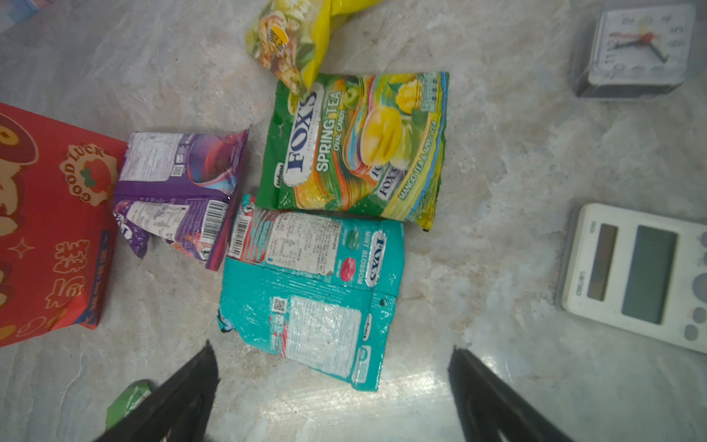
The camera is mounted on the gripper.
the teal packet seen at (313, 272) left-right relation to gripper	left
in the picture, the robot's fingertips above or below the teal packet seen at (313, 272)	below
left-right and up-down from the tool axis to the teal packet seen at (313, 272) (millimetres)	left by 16, down by 40
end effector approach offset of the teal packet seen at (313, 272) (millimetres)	104
